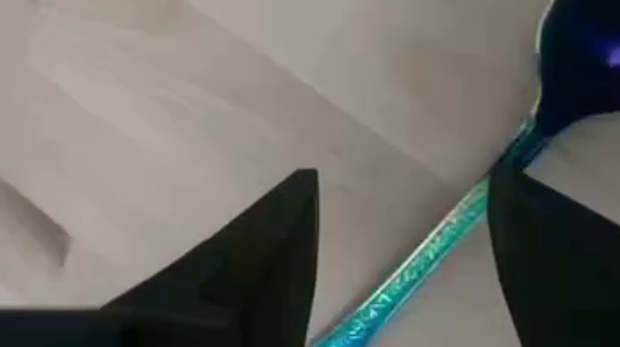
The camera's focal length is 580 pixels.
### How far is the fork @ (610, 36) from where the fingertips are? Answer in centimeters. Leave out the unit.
4.6

